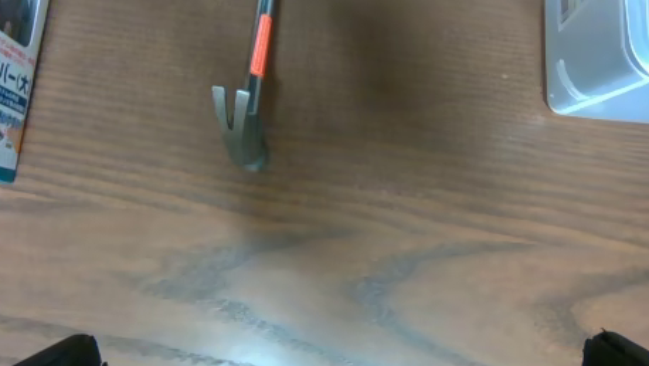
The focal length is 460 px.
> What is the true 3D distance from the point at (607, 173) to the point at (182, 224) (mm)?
It's about 247 millimeters.
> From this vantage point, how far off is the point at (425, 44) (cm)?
The point at (425, 44) sits about 27.0 centimeters away.
